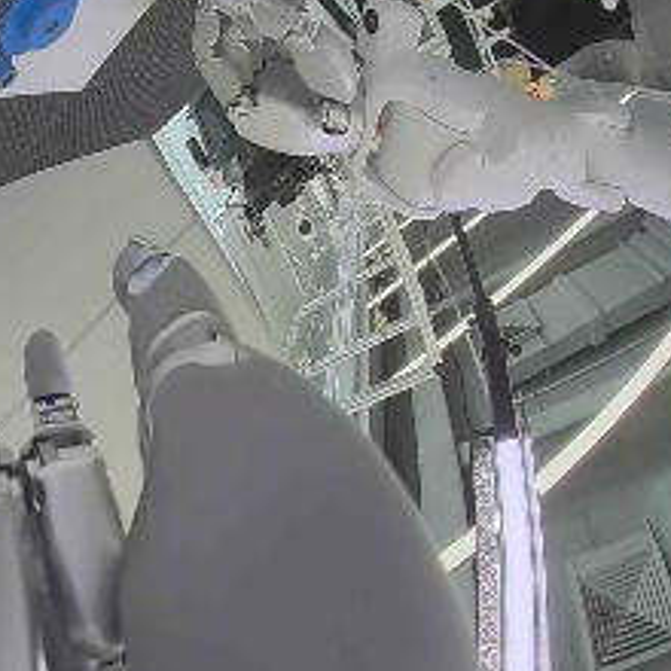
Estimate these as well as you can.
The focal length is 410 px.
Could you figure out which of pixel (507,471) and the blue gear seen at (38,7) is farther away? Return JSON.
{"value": "pixel (507,471)"}
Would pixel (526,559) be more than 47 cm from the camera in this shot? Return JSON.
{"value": true}
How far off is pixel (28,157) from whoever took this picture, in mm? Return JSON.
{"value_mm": 371}
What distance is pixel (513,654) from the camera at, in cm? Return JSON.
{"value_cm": 55.1}
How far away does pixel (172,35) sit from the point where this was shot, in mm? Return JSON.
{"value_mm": 418}
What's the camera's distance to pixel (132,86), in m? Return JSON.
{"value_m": 0.459}
